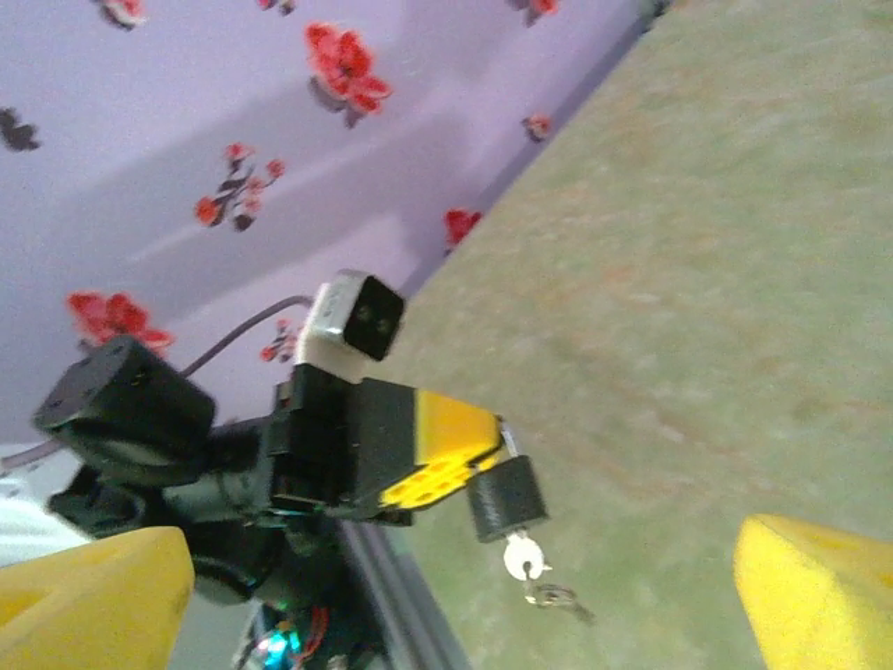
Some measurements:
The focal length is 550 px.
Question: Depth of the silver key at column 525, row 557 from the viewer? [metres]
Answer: That's 0.220 metres.

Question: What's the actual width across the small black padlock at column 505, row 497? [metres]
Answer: Probably around 0.031 metres.

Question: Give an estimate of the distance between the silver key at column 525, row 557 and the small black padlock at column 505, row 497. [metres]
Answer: Looks like 0.025 metres.

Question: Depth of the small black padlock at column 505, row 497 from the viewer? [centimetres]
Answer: I'd estimate 23.0 centimetres.

